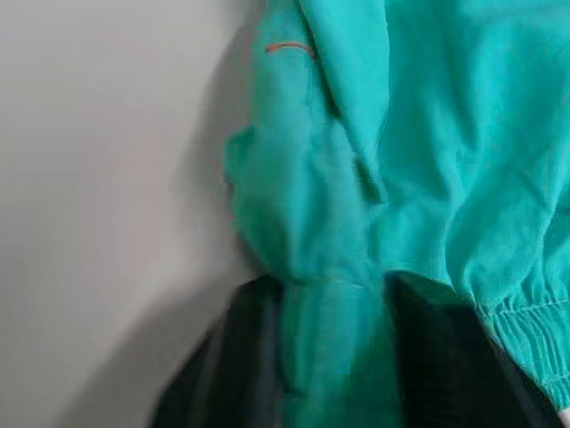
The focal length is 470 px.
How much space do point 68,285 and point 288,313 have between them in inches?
1.71

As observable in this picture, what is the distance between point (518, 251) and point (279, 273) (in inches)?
2.44

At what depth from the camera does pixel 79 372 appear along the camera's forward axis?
0.087 m

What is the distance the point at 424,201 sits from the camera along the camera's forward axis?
0.107m

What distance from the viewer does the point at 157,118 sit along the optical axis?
0.105 metres

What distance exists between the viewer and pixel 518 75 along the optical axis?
11.0cm

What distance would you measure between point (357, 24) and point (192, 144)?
4.5 centimetres

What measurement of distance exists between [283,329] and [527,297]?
71 mm

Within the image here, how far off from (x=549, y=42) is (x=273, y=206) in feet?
0.259

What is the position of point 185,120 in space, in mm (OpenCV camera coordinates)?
(-22, -21, 107)

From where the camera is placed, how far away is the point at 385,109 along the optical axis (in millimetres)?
108

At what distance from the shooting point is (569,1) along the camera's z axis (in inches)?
4.50

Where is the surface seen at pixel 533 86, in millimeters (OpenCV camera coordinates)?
(60, -31, 110)

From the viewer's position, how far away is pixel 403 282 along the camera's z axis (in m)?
0.083

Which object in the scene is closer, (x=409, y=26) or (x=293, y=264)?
(x=293, y=264)

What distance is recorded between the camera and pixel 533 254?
110 mm

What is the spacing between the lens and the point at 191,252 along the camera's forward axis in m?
0.100

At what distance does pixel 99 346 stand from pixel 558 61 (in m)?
0.120

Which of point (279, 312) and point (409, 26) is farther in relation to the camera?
point (409, 26)

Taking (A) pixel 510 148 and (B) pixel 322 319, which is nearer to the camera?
(B) pixel 322 319

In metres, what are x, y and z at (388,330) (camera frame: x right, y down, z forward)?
(0.018, 0.020, 0.080)
